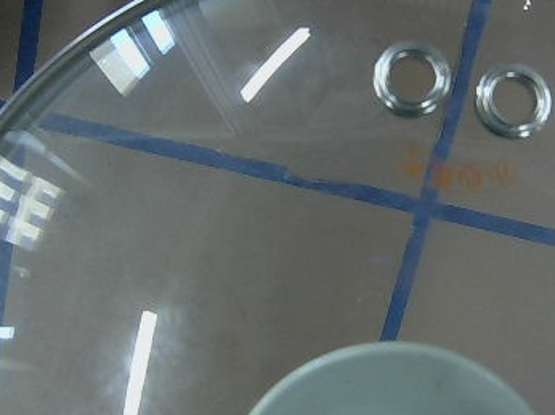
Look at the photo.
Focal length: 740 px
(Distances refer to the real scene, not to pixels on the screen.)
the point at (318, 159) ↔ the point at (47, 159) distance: 18.9 centimeters
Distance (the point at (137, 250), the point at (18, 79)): 12.6 centimeters
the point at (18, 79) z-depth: 43.0 centimeters
